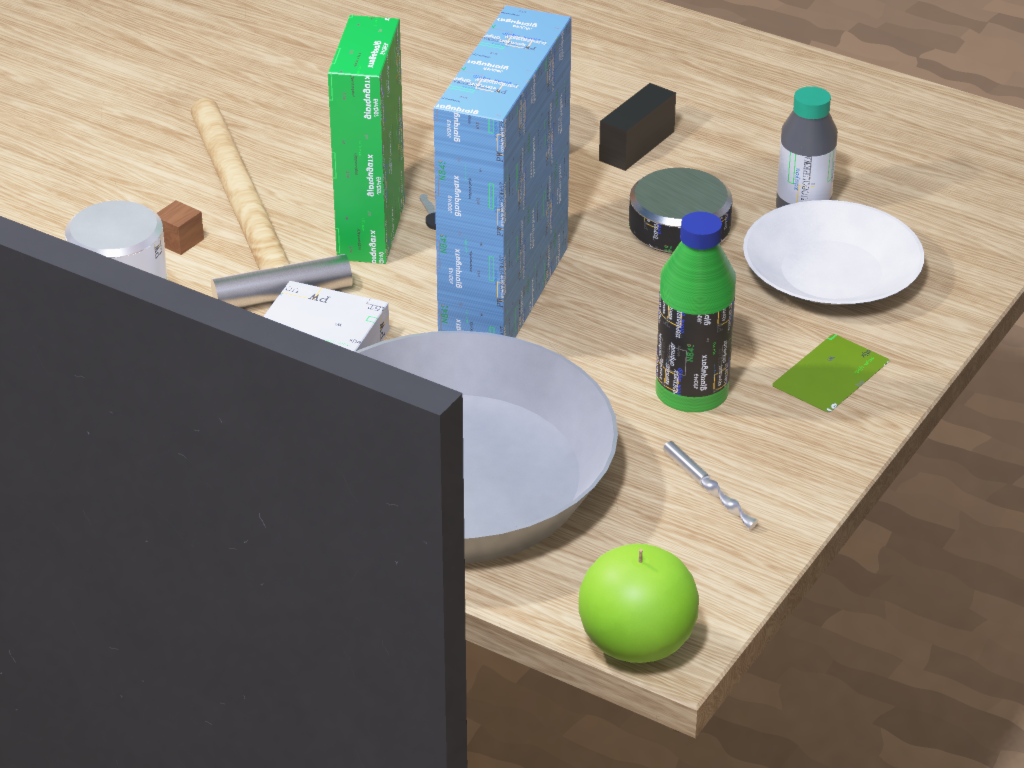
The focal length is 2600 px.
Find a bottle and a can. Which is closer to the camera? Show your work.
Bottle: pixel (695, 319), depth ≈ 192.6 cm
Can: pixel (672, 201), depth ≈ 214.3 cm
Comparison: 192.6 < 214.3
Answer: bottle
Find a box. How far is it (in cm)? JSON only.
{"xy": [503, 173], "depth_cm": 192.6}
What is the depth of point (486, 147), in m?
1.916
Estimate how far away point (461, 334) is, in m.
1.984
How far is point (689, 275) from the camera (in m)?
1.912
